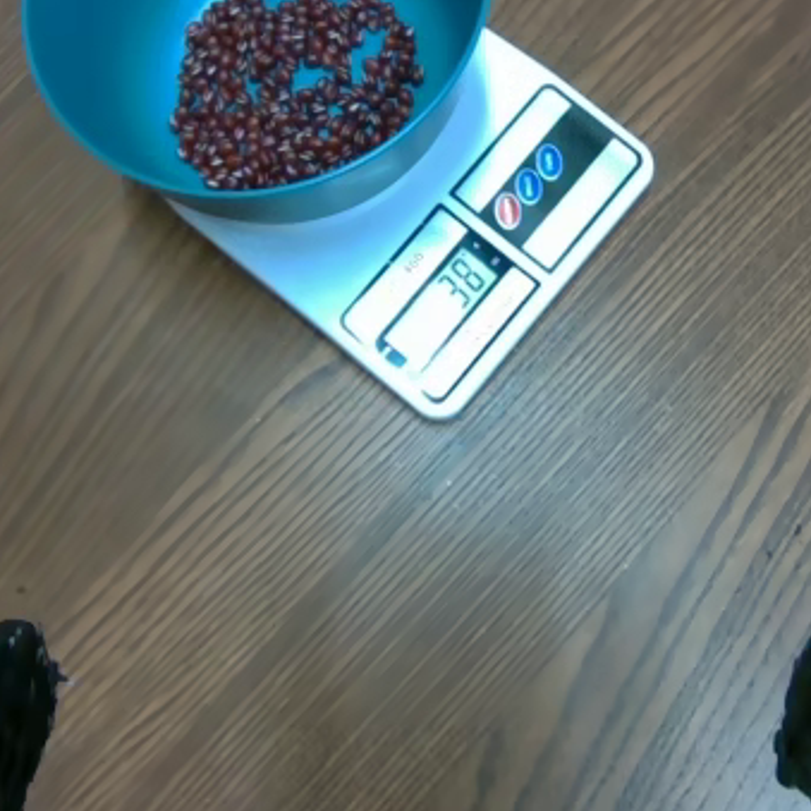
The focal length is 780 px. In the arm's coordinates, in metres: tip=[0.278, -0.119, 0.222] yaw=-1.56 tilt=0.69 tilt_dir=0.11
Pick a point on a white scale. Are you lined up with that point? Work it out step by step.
White scale: pixel (424, 273)
Spot straight below the gripper: (476, 601)
Gap right in the picture ≈ -0.021 m
Gap up in the picture ≈ 0.134 m
Picture right, in the arm's axes = (cos(yaw), sin(yaw)) = (cos(-1.56), sin(-1.56)) = (0.011, -1.000)
Picture up, in the arm's axes = (-sin(yaw), cos(yaw)) = (1.000, 0.011)
Move = gap right * picture right + gap up * picture up = -0.021 * (0.011, -1.000) + 0.134 * (1.000, 0.011) = (0.134, 0.022) m
Goal = tip + move = (0.278, -0.119) + (0.134, 0.022) = (0.412, -0.097) m
Distance to move = sqrt(0.134^2 + 0.022^2) = 0.136 m
Lined up (within 0.02 m)? 0.136 >= 0.02, so no
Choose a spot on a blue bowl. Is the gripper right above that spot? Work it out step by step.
Blue bowl: pixel (111, 8)
Spot straight below the gripper: (476, 601)
Gap right in the picture ≈ -0.142 m
Gap up in the picture ≈ 0.231 m
Picture right, in the arm's axes = (cos(yaw), sin(yaw)) = (cos(-1.56), sin(-1.56)) = (0.011, -1.000)
Picture up, in the arm's axes = (-sin(yaw), cos(yaw)) = (1.000, 0.011)
Move = gap right * picture right + gap up * picture up = -0.142 * (0.011, -1.000) + 0.231 * (1.000, 0.011) = (0.229, 0.145) m
Goal = tip + move = (0.278, -0.119) + (0.229, 0.145) = (0.507, 0.026) m
Distance to move = sqrt(0.229^2 + 0.145^2) = 0.271 m
Lined up (within 0.02 m)? 0.271 >= 0.02, so no
